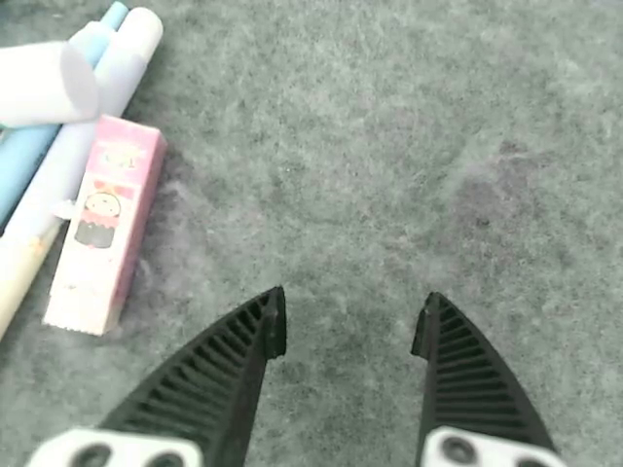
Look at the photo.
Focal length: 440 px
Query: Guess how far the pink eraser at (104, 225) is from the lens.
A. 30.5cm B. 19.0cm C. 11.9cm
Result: C
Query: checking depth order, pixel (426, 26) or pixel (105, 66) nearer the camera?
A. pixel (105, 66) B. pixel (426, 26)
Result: A
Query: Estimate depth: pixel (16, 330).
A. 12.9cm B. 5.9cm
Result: A
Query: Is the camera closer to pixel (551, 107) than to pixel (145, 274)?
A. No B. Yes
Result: A
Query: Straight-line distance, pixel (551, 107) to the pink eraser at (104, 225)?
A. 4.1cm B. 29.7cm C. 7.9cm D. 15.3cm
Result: D
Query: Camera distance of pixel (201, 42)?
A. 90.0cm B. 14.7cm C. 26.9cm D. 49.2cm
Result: B
